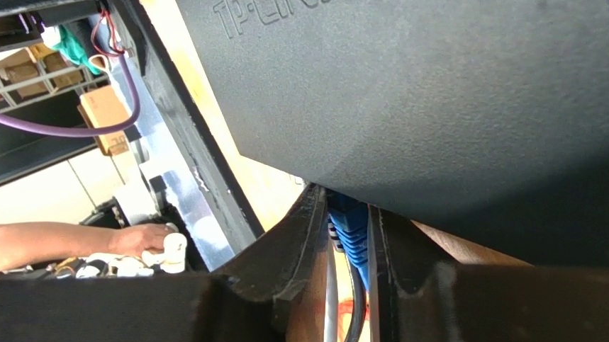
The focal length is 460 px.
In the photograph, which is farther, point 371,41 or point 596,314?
point 371,41

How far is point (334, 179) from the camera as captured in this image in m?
0.115

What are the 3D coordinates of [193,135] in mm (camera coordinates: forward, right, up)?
(413, -97, 32)

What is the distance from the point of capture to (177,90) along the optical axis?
39.5 centimetres

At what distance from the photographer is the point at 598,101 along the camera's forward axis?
0.043 m

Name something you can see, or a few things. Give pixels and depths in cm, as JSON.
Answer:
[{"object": "blue plug", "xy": [349, 243], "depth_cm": 13.7}]

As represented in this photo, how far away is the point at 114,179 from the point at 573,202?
4408 millimetres

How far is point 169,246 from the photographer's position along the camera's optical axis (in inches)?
36.83

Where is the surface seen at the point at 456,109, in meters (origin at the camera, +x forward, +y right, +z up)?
(0.064, 0.022, 0.009)

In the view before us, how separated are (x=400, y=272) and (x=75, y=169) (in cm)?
445.8

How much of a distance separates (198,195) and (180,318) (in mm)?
522

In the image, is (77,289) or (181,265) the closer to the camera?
(77,289)

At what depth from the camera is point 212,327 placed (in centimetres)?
3.9

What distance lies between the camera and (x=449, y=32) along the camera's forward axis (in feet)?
0.189

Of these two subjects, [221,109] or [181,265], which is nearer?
[221,109]

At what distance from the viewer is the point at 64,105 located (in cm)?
462.5

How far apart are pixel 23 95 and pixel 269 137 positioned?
5.715 meters

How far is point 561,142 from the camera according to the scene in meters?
0.050
